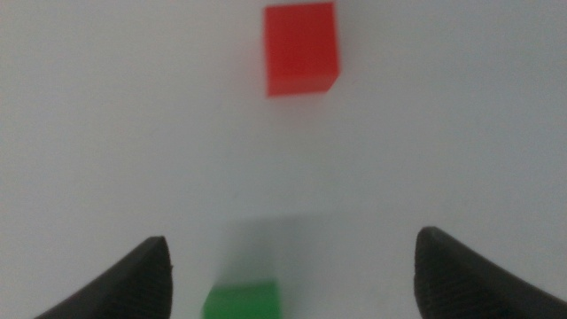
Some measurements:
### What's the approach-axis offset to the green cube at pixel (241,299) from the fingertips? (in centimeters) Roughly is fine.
Around 12 cm forward.

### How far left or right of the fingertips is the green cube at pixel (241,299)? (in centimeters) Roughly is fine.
3 cm to the left.

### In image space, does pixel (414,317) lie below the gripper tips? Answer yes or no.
Yes.

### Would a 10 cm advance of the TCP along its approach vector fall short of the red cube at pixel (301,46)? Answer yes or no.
Yes

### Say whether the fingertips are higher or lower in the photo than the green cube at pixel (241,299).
In the photo, the fingertips appear higher than the green cube at pixel (241,299).

